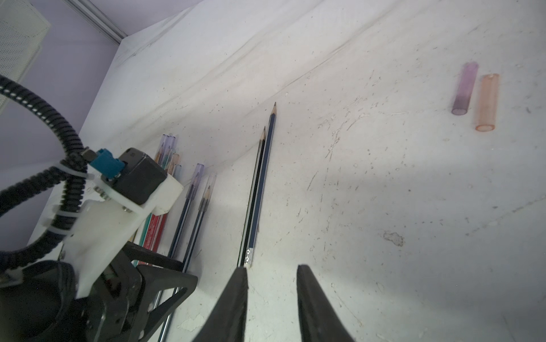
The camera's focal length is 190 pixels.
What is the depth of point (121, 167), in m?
0.142
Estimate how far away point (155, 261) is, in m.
0.199
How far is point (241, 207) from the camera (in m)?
0.227
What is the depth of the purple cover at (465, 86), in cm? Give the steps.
True size ~ 5.2 cm
Opposite edges: (458, 115), (472, 61)
Size in the image = sqrt((472 - 458)**2 + (115 - 61)**2) = 56 px
Depth = focal length * true size / size in the image = 190 * 5.2 / 56 = 17.6 cm
